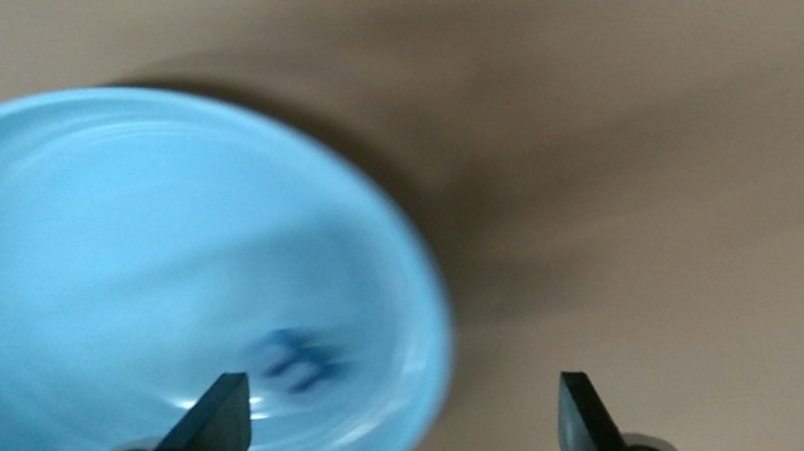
- the blue plate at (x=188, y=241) sideways distance from gripper: left 83 mm
- the blue plate offset from the jaw tips along pointing direction: 34 mm
